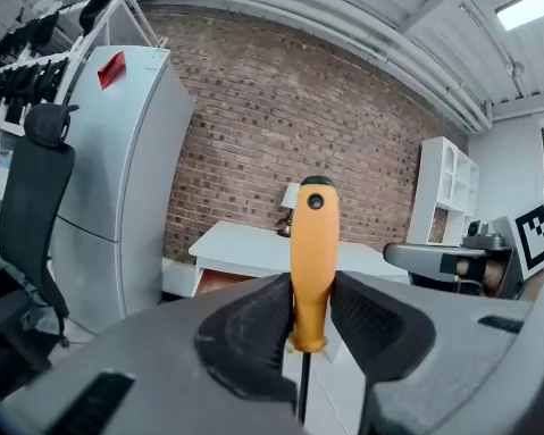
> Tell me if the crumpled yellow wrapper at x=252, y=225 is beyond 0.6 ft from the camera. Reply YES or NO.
I don't see the crumpled yellow wrapper anywhere in the frame.
> Let me check the distance from the screwdriver at x=314, y=264 to the spot at x=269, y=90.
~4.8 ft
> Please tell me the depth of the spot at x=308, y=151 as seen from the camera.
~4.1 ft
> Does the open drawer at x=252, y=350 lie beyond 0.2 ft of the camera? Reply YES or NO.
This photo doesn't show any open drawer.
